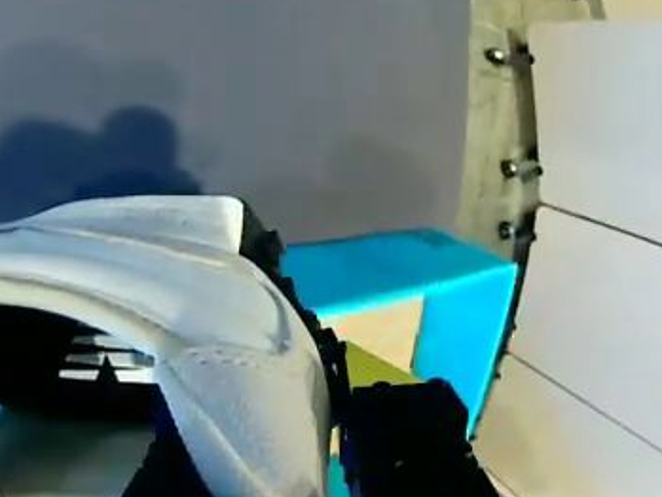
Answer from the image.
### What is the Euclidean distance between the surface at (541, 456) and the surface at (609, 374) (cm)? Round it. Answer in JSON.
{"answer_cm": 69}

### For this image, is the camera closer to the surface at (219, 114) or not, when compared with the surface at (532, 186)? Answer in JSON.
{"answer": true}

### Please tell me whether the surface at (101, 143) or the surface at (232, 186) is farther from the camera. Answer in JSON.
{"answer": "surface at (232, 186)"}

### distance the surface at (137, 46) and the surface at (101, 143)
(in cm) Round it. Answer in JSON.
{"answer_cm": 9}

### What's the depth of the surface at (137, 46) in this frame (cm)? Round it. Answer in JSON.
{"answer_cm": 28}

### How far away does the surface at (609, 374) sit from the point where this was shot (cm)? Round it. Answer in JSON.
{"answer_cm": 141}

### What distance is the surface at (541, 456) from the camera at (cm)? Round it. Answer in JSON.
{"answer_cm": 177}

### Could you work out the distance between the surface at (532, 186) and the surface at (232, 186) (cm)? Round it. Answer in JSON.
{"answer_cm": 174}

